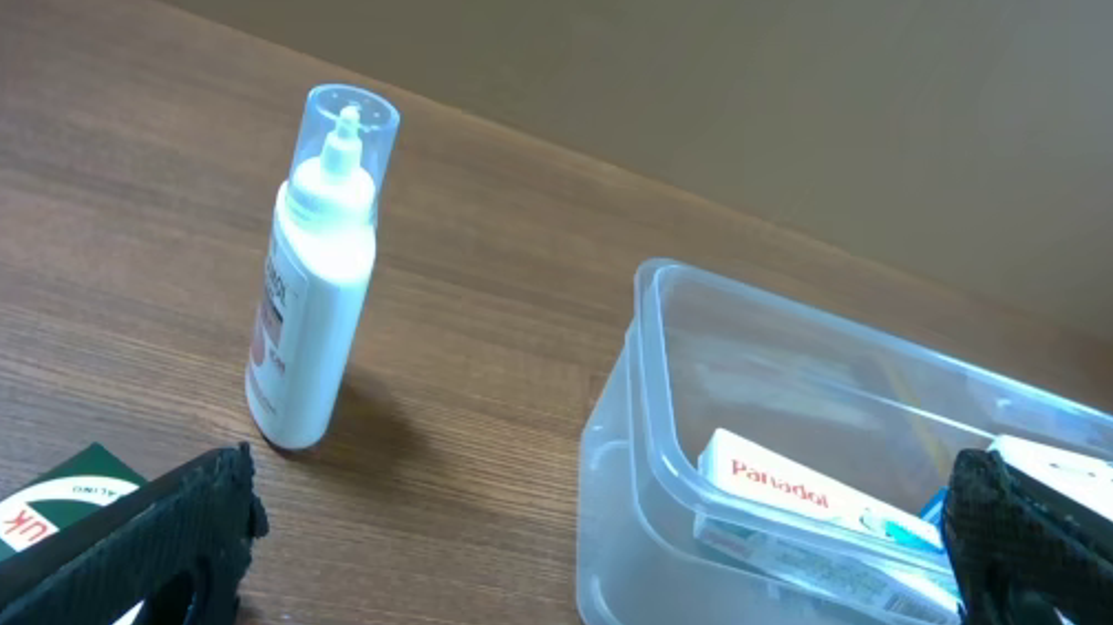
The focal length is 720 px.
Side to side, the width of the small white bottle located at 321,255 is about 35 mm.
Of the container located at 747,363 and the small white bottle located at 321,255, the one sitting further away is the container.
